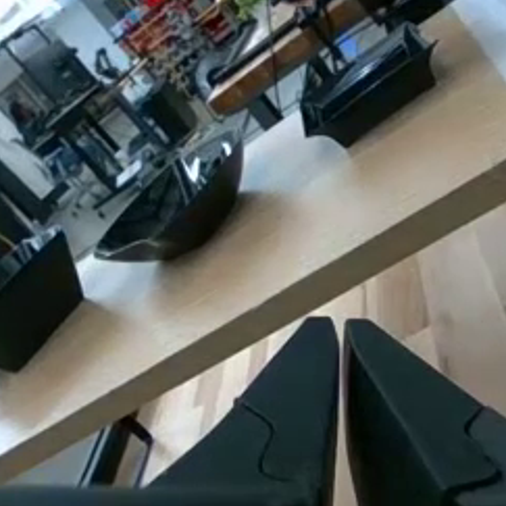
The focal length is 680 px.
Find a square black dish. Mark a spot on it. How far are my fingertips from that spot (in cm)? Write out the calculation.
Where the fingertips would meet: pixel (349, 356), depth ~ 11.0 cm
Square black dish: pixel (386, 78), depth ~ 27.7 cm
Forward = object depth - fingertip depth = 27.7 - 11.0 = 16.7 cm
Right of the fingertips ~ 3.1 cm
Down from the fingertips ~ -8.5 cm
Distance = sqrt(forward**2 + right**2 + down**2) = sqrt(16.7**2 + 3.1**2 + (-8.5)**2) = 19.0 cm
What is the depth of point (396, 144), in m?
0.26
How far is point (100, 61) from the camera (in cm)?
341.1
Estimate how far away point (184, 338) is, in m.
0.25
